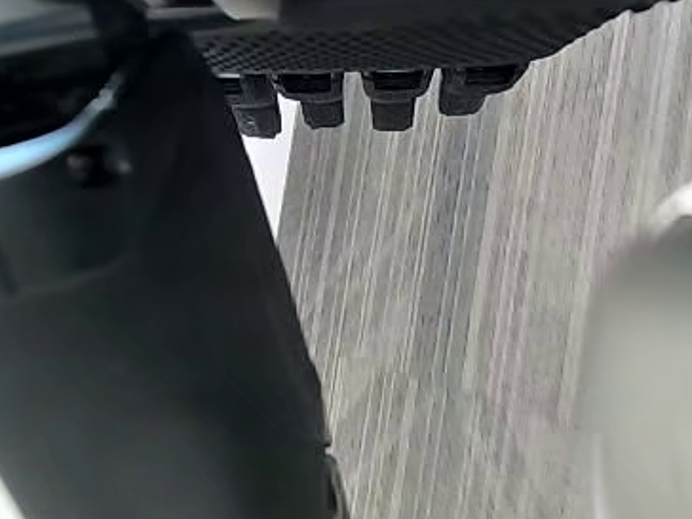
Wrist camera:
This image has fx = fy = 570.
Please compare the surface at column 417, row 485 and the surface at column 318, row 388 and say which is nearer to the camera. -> The surface at column 318, row 388.
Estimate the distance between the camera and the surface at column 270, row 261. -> 66 millimetres.
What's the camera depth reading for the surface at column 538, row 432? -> 625 millimetres.
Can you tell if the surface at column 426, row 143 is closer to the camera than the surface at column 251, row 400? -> No.
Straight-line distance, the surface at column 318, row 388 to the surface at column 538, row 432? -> 610 millimetres.
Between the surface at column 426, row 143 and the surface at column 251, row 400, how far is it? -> 699 millimetres.
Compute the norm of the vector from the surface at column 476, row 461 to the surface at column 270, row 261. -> 659 millimetres.
